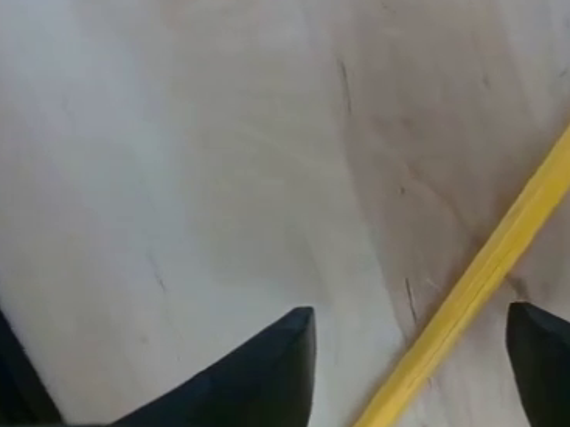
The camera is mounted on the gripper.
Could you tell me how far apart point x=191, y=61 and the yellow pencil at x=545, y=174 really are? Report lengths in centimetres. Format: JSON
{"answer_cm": 8}
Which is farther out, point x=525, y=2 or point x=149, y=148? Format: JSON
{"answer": "point x=149, y=148"}
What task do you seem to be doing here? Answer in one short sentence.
I seem to be lining up my gripper to pick up a thin yellow stick, though it could also be that I've just let go of it.
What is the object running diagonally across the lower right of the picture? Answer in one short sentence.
It is a thin, straight yellow stick that looks like a pencil or rod.
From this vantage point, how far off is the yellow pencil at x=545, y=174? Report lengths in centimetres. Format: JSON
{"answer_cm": 10}
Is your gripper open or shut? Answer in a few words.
Open, with its fingers apart.
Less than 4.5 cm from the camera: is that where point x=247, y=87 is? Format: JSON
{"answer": false}
